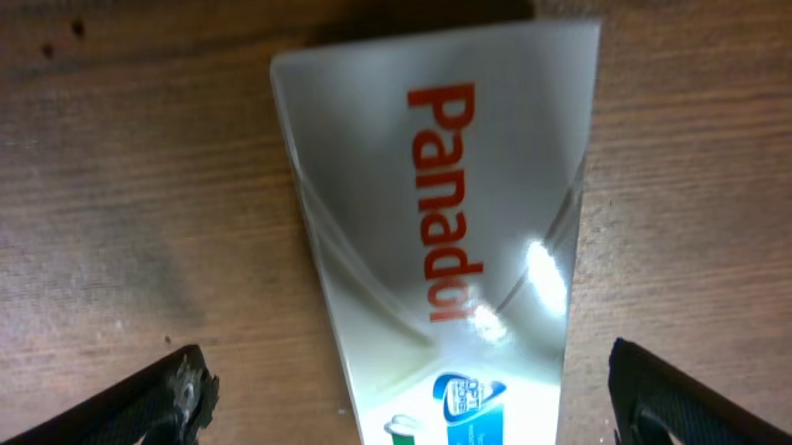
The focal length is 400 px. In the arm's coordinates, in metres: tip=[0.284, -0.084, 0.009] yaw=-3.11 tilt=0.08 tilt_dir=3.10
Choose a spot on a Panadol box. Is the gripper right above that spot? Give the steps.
Panadol box: at (433, 186)
Where the gripper would land: (391, 368)
Error right in the image ~ 0.006 m
Error up in the image ~ 0.047 m
Image right, in the arm's axes = (cos(yaw), sin(yaw)) = (cos(-3.11), sin(-3.11)) = (-1.000, -0.032)
Image up, in the arm's axes = (-sin(yaw), cos(yaw)) = (0.032, -1.000)
Move = error right * image right + error up * image up = 0.006 * (-1.000, -0.032) + 0.047 * (0.032, -1.000) = (-0.004, -0.047) m
New position = tip + move = (0.284, -0.084) + (-0.004, -0.047) = (0.280, -0.131) m
Distance to move = sqrt((-0.004)**2 + (-0.047)**2) = 0.047 m
Lined up (within 0.02 m)? 0.047 >= 0.02, so no
